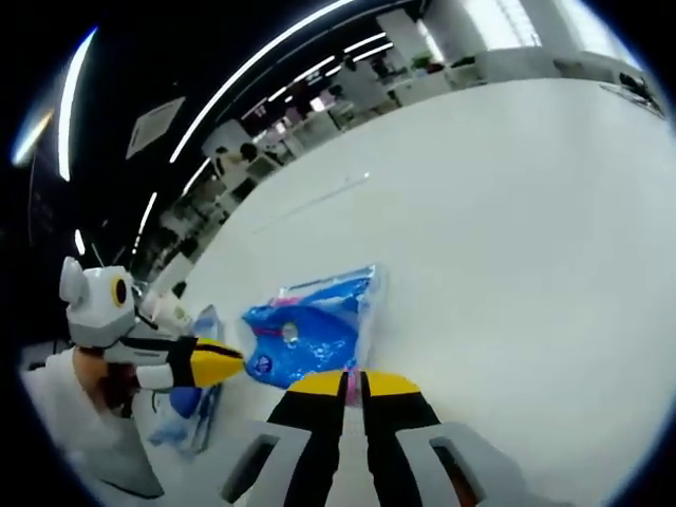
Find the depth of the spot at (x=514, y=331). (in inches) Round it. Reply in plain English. From the viewpoint of this photo, the spot at (x=514, y=331) is 4 inches away.
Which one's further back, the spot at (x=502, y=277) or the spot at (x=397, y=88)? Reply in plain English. Measured from the camera, the farther of the spot at (x=502, y=277) and the spot at (x=397, y=88) is the spot at (x=397, y=88).
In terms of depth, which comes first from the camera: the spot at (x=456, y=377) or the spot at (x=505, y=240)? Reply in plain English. Out of the spot at (x=456, y=377) and the spot at (x=505, y=240), closest to the camera is the spot at (x=456, y=377).
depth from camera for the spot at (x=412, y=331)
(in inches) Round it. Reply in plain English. The spot at (x=412, y=331) sits 5 inches from the camera.
